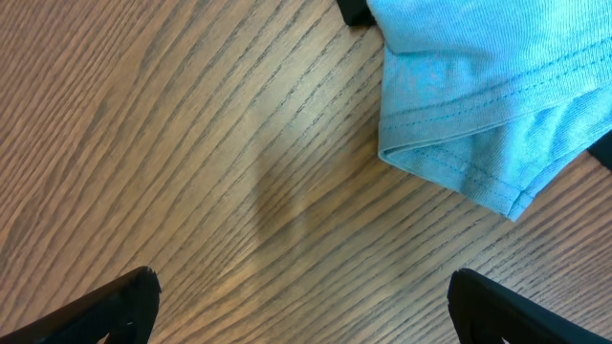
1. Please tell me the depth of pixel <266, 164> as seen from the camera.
Approximately 16.7 cm.
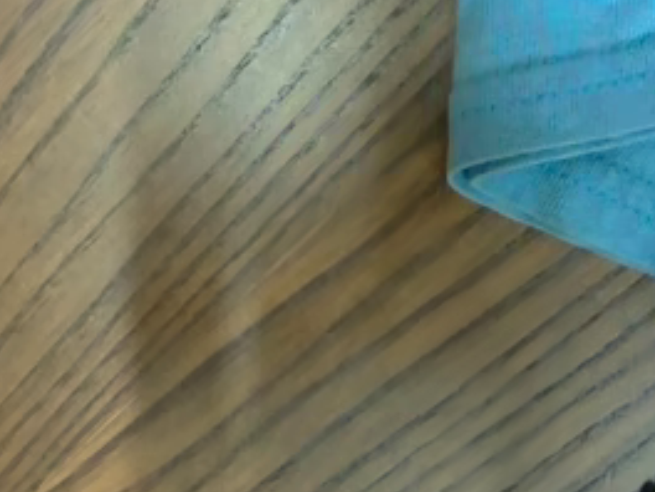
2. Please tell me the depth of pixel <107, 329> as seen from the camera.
Approximately 17.2 cm.
